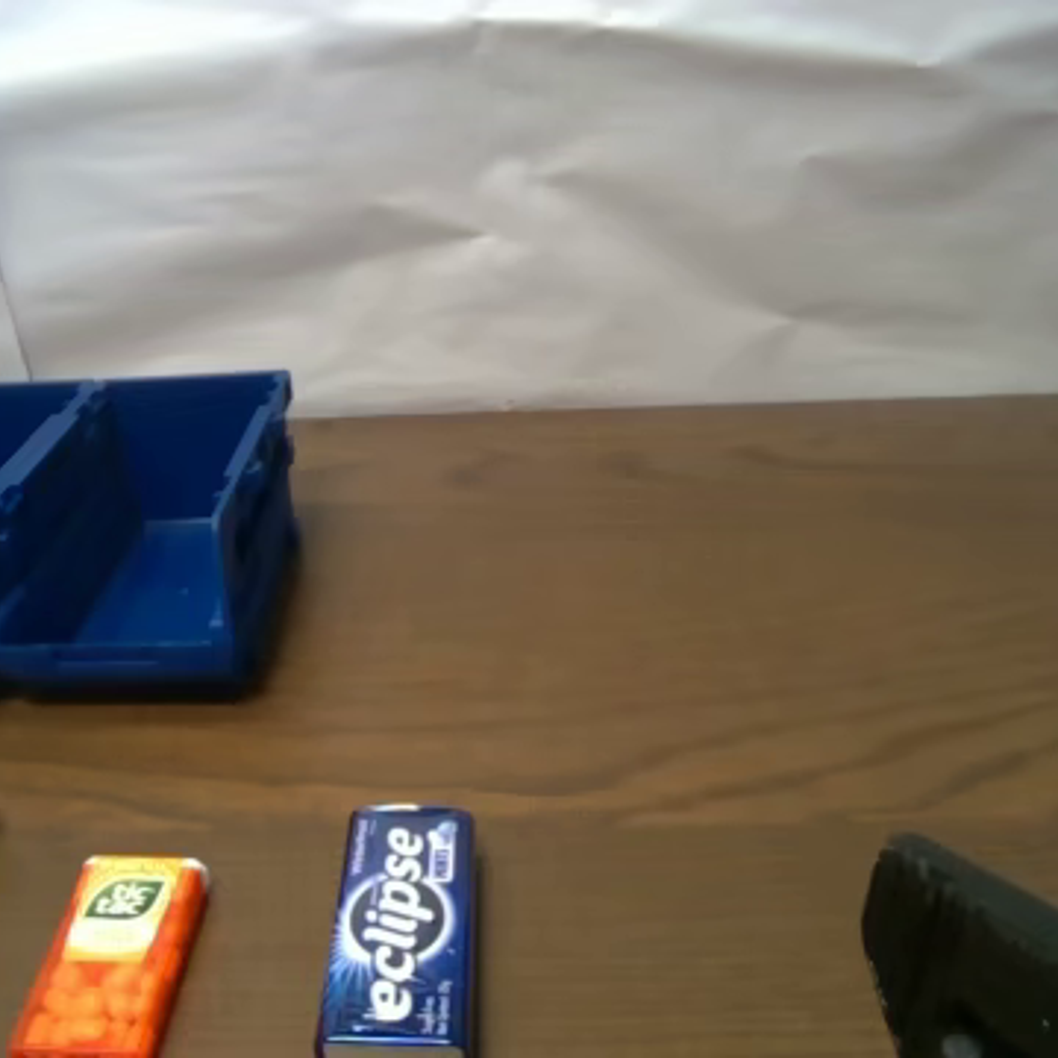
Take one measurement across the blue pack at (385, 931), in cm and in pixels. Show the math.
Actual size ≈ 3.8 cm
Edges: (333, 931), (474, 931)
Size in pixels = 474 - 333 = 141 px
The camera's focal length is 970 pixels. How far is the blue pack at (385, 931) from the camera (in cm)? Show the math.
Distance from the camera = focal length × actual size / size in pixels = 970 × 3.8 / 141 = 26.1 cm
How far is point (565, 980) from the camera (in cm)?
27.1
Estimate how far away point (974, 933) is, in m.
0.081
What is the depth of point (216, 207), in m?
0.550
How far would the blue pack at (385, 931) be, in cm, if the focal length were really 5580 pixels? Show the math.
Distance from the camera = focal length × actual size / size in pixels = 5580 × 3.8 / 141 = 150.4 cm
